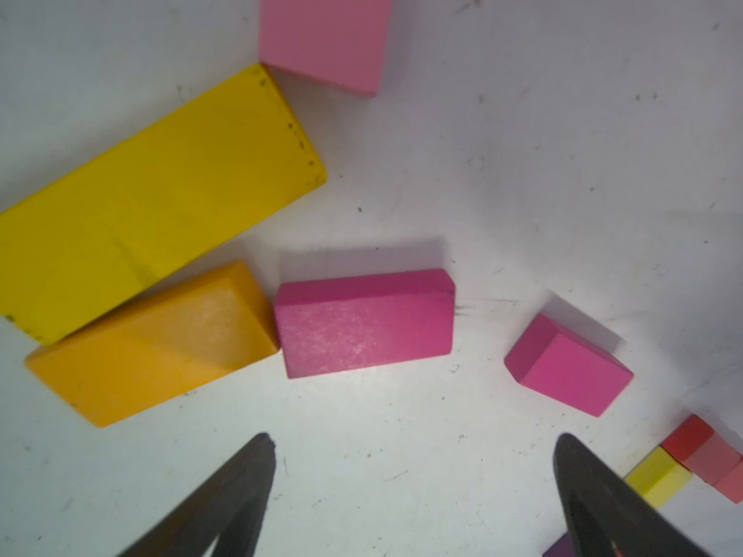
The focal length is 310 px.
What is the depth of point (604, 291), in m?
0.145
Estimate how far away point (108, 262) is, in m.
0.081
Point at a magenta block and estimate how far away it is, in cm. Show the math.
Pixel: (321, 39)
Edges: (259, 44), (384, 48)
Size in the image = sqrt((384 - 259)^2 + (48 - 44)^2) = 125 px
True size: about 2.9 cm
Depth = focal length * true size / size in the image = 310 * 2.9 / 125 = 7.2 cm
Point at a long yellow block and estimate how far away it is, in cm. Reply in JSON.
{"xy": [659, 476], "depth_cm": 20.7}
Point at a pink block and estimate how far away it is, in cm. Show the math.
Pixel: (358, 321)
Edges: (278, 332), (454, 310)
Size in the image = sqrt((454 - 278)^2 + (332 - 310)^2) = 177 px
True size: about 5.8 cm
Depth = focal length * true size / size in the image = 310 * 5.8 / 177 = 10.2 cm
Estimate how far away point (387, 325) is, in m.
0.107
